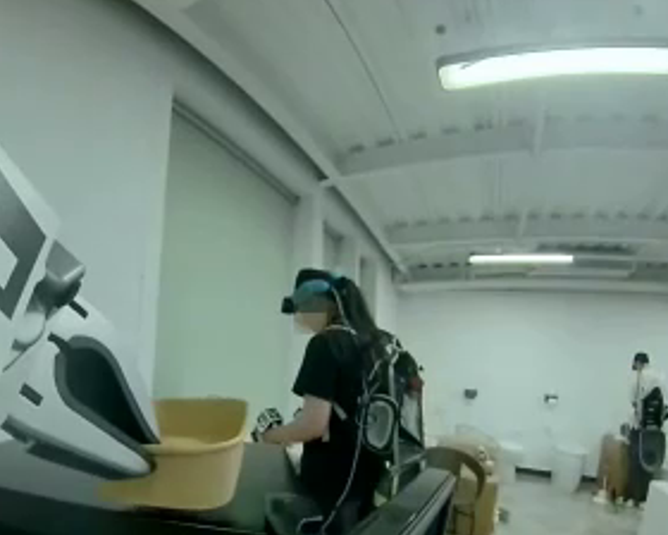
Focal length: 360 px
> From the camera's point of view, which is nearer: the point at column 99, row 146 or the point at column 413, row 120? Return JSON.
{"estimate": "point at column 99, row 146"}
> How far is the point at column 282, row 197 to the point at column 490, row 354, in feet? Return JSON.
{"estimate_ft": 11.6}
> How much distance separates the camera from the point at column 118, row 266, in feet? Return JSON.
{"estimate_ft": 3.8}
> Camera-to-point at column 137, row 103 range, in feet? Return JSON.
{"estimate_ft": 4.4}
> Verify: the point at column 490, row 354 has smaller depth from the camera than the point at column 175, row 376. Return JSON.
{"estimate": false}
